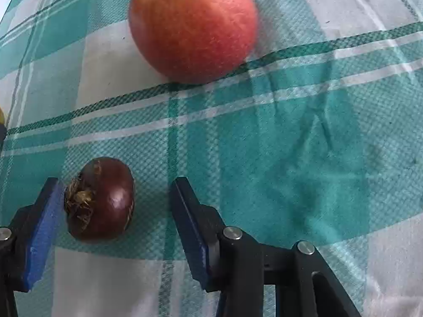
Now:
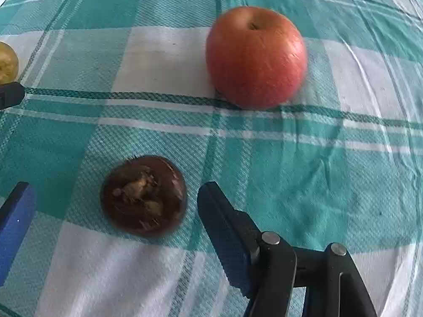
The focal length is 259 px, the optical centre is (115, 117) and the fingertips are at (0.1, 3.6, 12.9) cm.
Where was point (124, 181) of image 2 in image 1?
[72, 198]
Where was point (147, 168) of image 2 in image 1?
[82, 181]
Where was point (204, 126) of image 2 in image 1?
[161, 118]
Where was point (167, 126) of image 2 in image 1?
[126, 130]
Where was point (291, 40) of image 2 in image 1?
out of view
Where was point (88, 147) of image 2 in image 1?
[62, 172]
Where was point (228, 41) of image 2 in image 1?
[141, 19]
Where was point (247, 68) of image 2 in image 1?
[165, 42]
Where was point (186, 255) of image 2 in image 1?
[163, 266]
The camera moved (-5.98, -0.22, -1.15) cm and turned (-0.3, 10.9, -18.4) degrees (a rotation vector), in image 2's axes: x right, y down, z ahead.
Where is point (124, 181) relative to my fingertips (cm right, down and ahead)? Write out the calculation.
Match in image 1: (72, 198)
Lens distortion: small
Without the rotation = (72, 198) rotated by (0.3, -10.9, 18.4) degrees = (-5, 175)
Shift in x = -5 - 124 = -129 px
Pixels from centre = -5 - 115 = -120 px
Depth = (focal length * move right - pixels from centre * move ahead) / shift = (259 * (-5.98) - (-120) * (-1.15)) / (-129) = (-1548.82 - 138) / (-129) = -1686.82 / (-129) = 13.1 cm
Right of the camera = (x - centre x) * depth / focal length = (124 - 115) * 13.1 / 259 = 0.5 cm
Down from the camera = (y - centre y) * depth / focal length = (181 - 117) * 13.1 / 259 = 3.2 cm
Offset = (right, down, depth) - fingertips = (0.5, 3.2, 13.1) - (0.1, 3.6, 12.9) = (0.4, -0.4, 0.2) cm
Between the fingers? yes
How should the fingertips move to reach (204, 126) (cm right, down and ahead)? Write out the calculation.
Match in image 1: (161, 118)
Lens distortion: small
Without the rotation = (161, 118) rotated by (0.3, -10.9, 18.4) degrees = (110, 123)
Shift in x = 110 - 204 = -94 px
Pixels from centre = 110 - 115 = -5 px
Depth = (focal length * move right - pixels from centre * move ahead) / shift = (259 * (-5.98) - (-5) * (-1.15)) / (-94) = (-1548.82 - 5.75) / (-94) = -1554.57 / (-94) = 16.5 cm
Right of the camera ~ 5.9 cm
Down from the camera ~ 0.6 cm
Offset = (right, down, depth) - fingertips = (5.9, 0.6, 16.5) - (0.1, 3.6, 12.9) = (5.8, -3.0, 3.6) cm
Between the fingers? no
